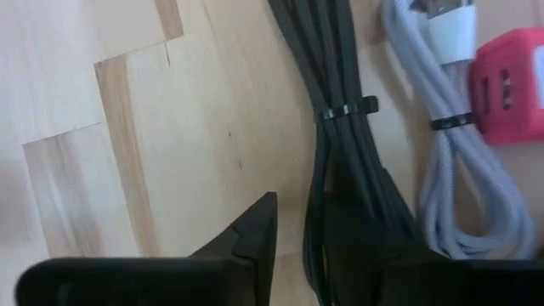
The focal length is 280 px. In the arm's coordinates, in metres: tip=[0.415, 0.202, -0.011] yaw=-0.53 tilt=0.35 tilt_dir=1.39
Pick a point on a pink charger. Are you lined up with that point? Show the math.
Pink charger: pixel (507, 69)
Where the gripper would land: (300, 201)
Offset right in the image ~ 0.059 m
Offset up in the image ~ 0.044 m
Image right, in the arm's axes = (cos(yaw), sin(yaw)) = (cos(-0.53), sin(-0.53)) = (0.863, -0.506)
Image up, in the arm's axes = (-sin(yaw), cos(yaw)) = (0.506, 0.863)
Move = offset right * image right + offset up * image up = 0.059 * (0.863, -0.506) + 0.044 * (0.506, 0.863) = (0.073, 0.008) m
Target = tip + move = (0.415, 0.202) + (0.073, 0.008) = (0.488, 0.210) m
Length of the move = sqrt(0.073**2 + 0.008**2) = 0.073 m
Lined up (within 0.02 m)? 0.073 >= 0.02, so no
